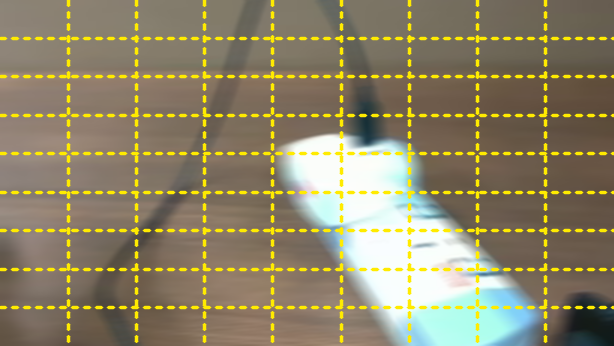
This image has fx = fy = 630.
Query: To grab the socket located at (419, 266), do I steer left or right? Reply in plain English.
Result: For the socket located at (419, 266), it's right.
